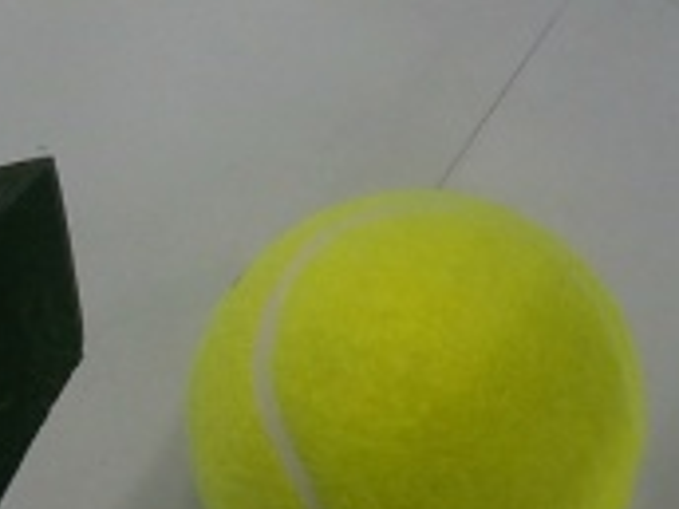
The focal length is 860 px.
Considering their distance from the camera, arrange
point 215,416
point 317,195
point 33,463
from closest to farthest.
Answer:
point 215,416 → point 33,463 → point 317,195

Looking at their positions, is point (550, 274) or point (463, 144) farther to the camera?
point (463, 144)

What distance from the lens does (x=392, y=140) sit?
0.591ft

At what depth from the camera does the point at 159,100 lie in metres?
0.18

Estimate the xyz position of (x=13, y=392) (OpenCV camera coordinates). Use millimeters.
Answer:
(-31, 13, 84)

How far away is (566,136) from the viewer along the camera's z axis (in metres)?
0.19

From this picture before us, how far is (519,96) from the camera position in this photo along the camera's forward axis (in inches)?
7.37

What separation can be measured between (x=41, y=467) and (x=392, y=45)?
110mm

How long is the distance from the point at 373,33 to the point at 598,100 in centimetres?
5.2

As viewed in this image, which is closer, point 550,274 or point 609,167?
point 550,274

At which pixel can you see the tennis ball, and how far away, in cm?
(420, 420), 9.9 cm

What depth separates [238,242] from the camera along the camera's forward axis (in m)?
0.17

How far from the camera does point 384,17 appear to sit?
0.620 ft

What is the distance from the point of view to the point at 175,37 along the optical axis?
0.593 ft

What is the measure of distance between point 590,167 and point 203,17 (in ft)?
0.29

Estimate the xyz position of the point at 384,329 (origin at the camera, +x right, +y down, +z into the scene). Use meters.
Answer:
(0.006, 0.009, 0.103)

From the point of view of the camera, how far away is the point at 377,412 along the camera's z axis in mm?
99

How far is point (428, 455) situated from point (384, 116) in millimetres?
98
